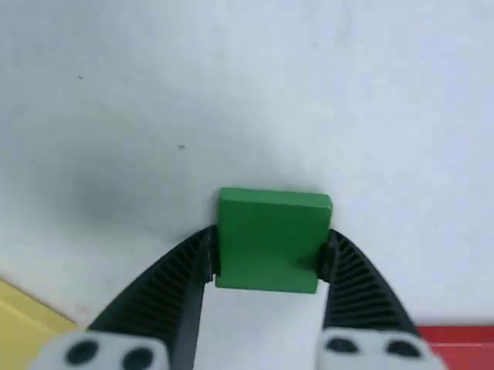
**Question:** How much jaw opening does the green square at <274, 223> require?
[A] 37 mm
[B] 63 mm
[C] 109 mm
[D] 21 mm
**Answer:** [A]

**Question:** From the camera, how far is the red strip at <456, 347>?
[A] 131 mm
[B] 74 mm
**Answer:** [A]

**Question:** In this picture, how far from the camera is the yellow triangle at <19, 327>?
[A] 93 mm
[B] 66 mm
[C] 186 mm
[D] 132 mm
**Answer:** [D]

